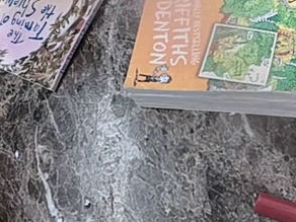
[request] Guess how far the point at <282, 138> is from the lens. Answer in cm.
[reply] 19.1 centimetres
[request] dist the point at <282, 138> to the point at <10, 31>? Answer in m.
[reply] 0.223 metres
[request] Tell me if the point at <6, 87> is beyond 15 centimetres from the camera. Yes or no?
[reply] Yes
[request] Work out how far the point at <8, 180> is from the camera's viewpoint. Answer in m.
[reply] 0.240 metres
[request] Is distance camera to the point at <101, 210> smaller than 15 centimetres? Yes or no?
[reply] No
